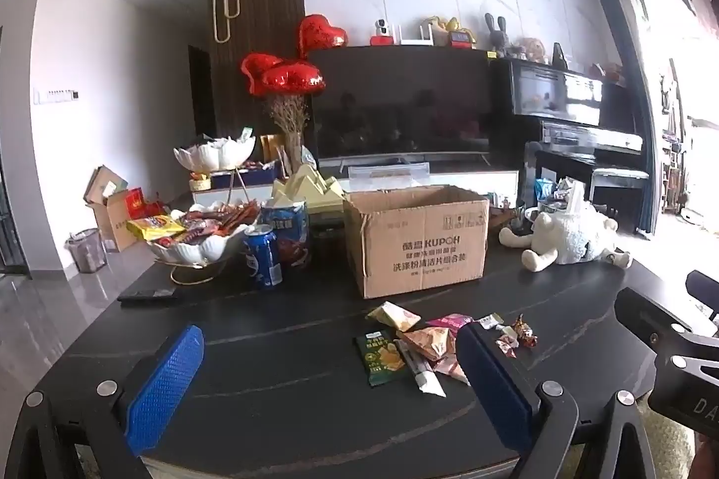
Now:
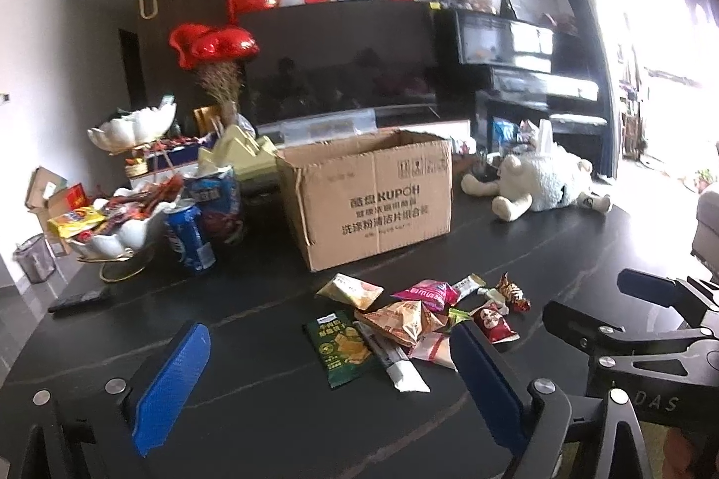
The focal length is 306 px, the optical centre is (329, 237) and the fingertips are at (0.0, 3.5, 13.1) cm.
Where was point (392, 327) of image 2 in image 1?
[423, 344]
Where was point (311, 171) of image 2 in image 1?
[374, 218]
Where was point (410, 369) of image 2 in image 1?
[433, 378]
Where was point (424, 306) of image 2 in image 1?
[450, 332]
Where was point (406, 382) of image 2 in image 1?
[428, 386]
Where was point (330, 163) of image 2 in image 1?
[390, 212]
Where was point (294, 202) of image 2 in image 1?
[357, 241]
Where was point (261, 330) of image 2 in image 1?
[318, 339]
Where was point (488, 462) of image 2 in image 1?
[493, 455]
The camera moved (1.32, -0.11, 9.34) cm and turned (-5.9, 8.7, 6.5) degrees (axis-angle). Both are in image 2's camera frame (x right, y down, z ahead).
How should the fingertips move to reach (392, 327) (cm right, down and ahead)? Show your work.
Match in image 1: (423, 344)
Lens distortion: too large to triangulate
Depth by eye ≈ 26.8 cm
Right of the camera ≈ 5.8 cm
Down from the camera ≈ 8.3 cm
From the fingertips = (right, down, depth) - fingertips = (5.8, 8.3, 26.8) - (0.0, 3.5, 13.1) = (5.8, 4.8, 13.7) cm
Between the fingers? no
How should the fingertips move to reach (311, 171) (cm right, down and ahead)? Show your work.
Match in image 1: (374, 218)
Lens distortion: too large to triangulate
Depth by eye ≈ 35.1 cm
Right of the camera = (x - centre x) × depth / focal length = (311 - 329) × 35.1 / 306 = -2.1 cm
Down from the camera = (y - centre y) × depth / focal length = (171 - 237) × 35.1 / 306 = -7.6 cm
From the fingertips = (right, down, depth) - fingertips = (-2.1, -7.6, 35.1) - (0.0, 3.5, 13.1) = (-2.1, -11.1, 22.0) cm
Between the fingers? no
